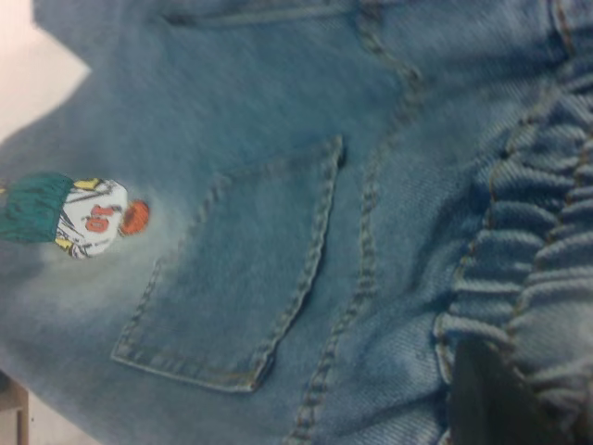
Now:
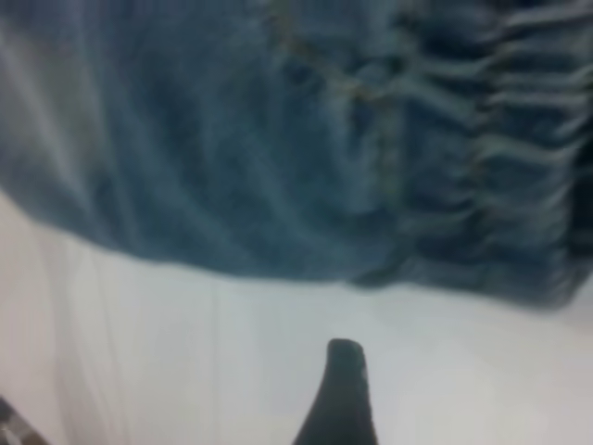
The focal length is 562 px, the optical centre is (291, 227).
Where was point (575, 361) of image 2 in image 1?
out of view
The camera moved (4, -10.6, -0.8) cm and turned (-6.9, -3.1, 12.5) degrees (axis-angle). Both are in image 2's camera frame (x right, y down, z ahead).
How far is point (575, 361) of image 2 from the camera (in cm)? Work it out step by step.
Same point in image 1: out of view, so can't triangulate
Estimated depth ≈ 15.3 cm
